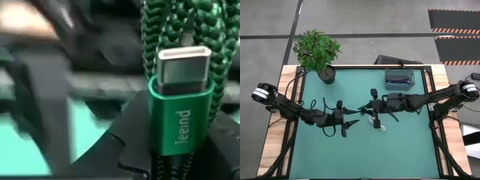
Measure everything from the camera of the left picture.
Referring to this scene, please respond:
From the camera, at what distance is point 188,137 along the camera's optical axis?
7.4 centimetres

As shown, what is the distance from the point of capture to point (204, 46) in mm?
67

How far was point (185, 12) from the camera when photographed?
0.219ft

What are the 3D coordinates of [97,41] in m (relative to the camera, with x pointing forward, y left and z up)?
(0.183, 0.012, 0.027)

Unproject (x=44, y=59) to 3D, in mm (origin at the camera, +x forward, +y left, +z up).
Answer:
(157, 35, 15)

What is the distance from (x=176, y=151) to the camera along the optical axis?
0.248 feet

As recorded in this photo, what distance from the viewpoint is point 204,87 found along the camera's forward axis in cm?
6.9

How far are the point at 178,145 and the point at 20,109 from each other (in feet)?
0.38

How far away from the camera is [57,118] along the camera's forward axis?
154 millimetres

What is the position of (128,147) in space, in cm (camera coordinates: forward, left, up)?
(6.8, -0.2, -1.1)

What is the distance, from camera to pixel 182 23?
6.8 centimetres

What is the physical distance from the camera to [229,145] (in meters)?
0.07

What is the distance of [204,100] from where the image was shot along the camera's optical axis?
0.227 feet

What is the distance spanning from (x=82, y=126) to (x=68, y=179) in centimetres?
41.8

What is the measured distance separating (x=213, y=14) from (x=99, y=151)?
0.04m

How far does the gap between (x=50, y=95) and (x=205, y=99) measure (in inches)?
3.93

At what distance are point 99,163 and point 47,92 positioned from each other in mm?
99
